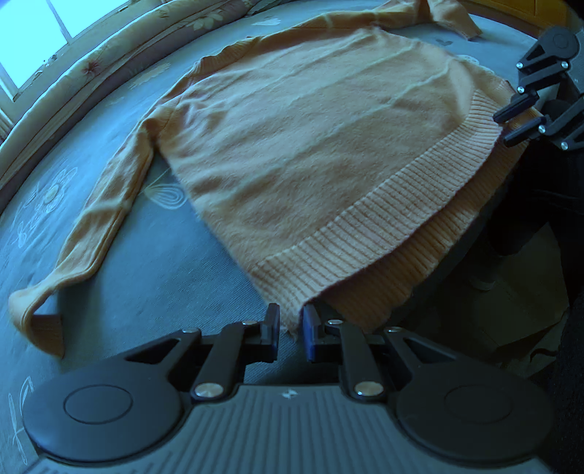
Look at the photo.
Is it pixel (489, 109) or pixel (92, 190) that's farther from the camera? pixel (92, 190)
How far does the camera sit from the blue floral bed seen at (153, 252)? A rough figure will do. 10 inches
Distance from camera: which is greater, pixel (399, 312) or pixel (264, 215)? pixel (264, 215)
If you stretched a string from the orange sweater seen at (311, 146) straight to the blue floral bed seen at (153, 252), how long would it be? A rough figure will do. 7 inches
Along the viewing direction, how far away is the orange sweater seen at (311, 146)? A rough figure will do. 10 inches
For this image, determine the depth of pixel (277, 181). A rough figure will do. 9 inches
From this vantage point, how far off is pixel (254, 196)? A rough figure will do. 9 inches
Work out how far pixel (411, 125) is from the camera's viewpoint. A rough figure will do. 10 inches
